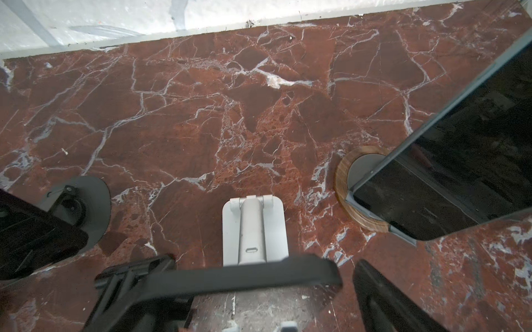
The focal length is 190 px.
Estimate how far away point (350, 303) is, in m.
0.18
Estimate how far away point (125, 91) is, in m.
0.26
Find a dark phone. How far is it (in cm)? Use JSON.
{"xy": [230, 275], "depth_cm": 6.0}
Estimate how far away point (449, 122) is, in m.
0.10
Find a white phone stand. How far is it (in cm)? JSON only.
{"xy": [255, 230], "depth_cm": 15.6}
